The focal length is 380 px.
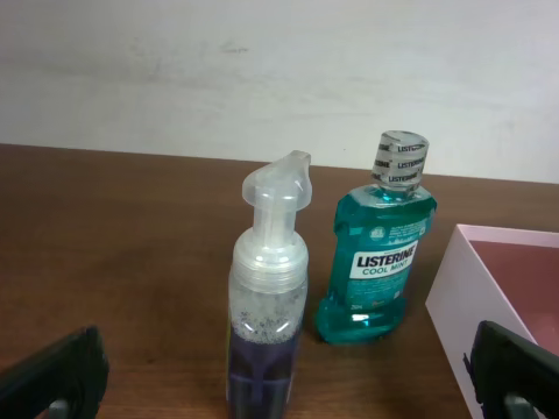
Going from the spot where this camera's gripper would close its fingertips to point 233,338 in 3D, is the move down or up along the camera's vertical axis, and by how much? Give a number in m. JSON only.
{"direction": "down", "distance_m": 0.039}

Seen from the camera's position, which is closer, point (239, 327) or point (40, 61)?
point (239, 327)

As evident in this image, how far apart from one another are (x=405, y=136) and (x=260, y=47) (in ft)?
1.21

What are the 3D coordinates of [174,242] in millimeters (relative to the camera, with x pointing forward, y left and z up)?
(418, 115, -36)

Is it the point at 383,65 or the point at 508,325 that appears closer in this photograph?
the point at 508,325

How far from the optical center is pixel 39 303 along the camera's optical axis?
32.7 cm

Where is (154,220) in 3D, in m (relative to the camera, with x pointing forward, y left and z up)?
(0.452, 0.148, -0.013)

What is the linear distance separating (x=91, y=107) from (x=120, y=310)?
14.79 inches

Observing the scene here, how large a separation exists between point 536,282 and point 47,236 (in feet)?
1.61

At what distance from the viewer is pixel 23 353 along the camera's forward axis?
28.3 cm

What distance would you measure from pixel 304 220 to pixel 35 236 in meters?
0.30

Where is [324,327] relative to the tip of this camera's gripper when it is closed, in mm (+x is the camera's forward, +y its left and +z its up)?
(210, -34, -62)

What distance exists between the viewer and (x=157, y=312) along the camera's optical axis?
329mm

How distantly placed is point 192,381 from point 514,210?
0.51 metres

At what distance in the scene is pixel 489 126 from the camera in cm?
60.1

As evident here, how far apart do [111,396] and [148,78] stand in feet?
1.45

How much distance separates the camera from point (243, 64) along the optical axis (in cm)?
55.0

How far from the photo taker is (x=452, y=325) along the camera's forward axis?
12.03 inches

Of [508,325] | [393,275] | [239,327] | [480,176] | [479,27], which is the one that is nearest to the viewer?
[239,327]

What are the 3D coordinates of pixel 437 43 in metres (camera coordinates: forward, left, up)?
(0.539, -0.229, 0.241)

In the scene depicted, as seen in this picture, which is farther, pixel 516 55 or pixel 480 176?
pixel 480 176

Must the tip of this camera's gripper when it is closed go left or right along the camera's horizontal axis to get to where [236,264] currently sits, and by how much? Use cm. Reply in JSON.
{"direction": "left", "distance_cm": 2.5}

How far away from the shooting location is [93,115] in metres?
0.58

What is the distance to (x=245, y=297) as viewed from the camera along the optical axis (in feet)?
0.66

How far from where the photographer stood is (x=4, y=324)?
0.30 metres

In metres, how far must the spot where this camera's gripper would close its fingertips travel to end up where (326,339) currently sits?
0.23

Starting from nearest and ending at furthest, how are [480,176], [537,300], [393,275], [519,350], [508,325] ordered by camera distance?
1. [519,350]
2. [508,325]
3. [393,275]
4. [537,300]
5. [480,176]
